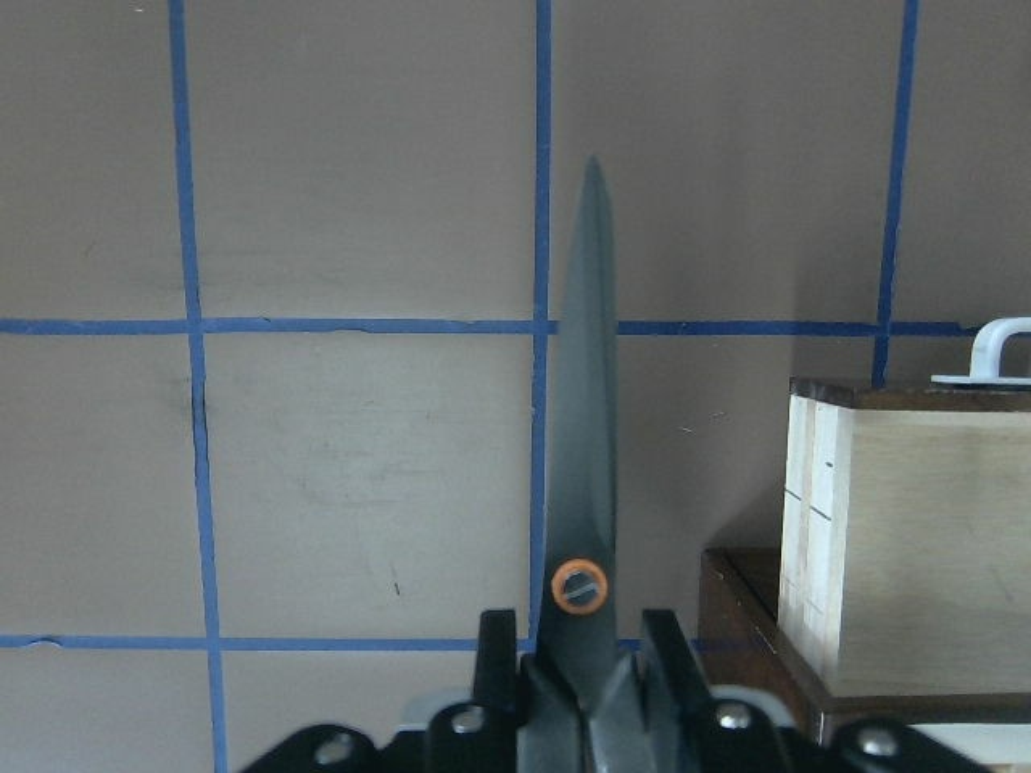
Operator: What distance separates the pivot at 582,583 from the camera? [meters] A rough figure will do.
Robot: 0.14 m
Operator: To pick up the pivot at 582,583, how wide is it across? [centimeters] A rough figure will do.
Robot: 1 cm
